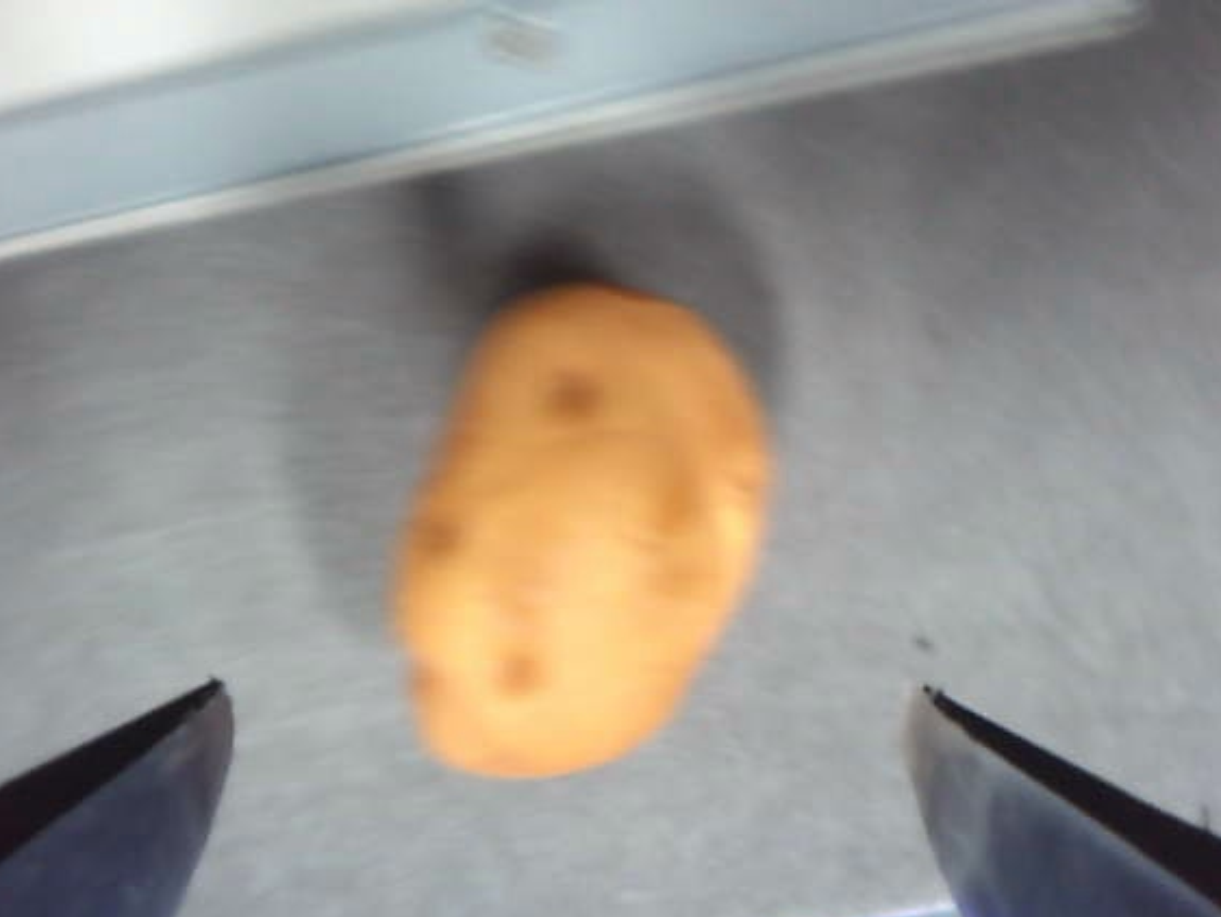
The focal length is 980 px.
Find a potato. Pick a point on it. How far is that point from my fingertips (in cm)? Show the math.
Where the fingertips would meet: pixel (585, 707), depth ≈ 13.4 cm
Potato: pixel (583, 526), depth ≈ 17.4 cm
Forward = object depth - fingertip depth = 17.4 - 13.4 = 4.0 cm
Right of the fingertips ≈ 0.0 cm
Down from the fingertips ≈ -2.4 cm
Straight-line distance = √(forward² + right² + down²) = √(4.0² + 0.0² + (-2.4)²) = 4.7 cm
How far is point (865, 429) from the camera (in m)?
0.207
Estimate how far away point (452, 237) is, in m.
0.202
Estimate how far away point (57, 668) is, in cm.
23.8
